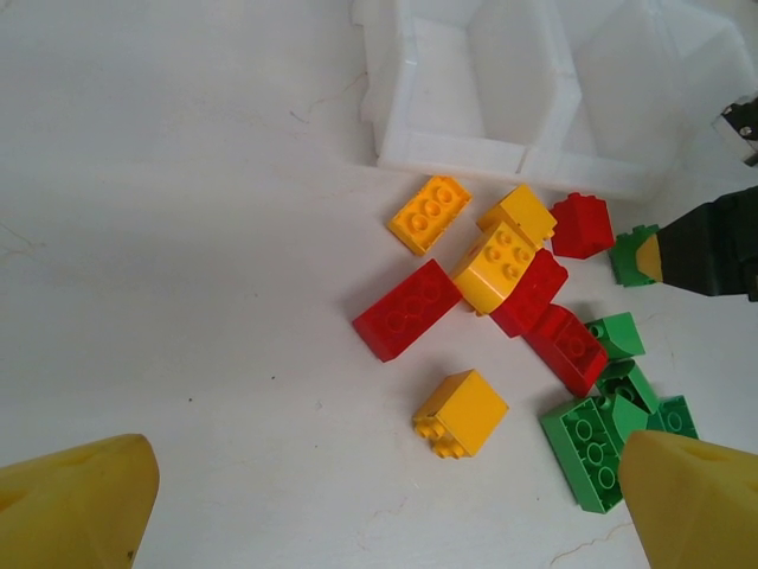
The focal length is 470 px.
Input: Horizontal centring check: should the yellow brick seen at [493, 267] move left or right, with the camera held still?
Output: left
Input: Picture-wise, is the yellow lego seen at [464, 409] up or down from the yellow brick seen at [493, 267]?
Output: down
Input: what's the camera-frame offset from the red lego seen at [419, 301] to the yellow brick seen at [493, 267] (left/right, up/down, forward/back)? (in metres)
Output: right 0.046, up 0.021 and forward 0.008
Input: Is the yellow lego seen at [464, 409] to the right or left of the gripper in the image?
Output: right
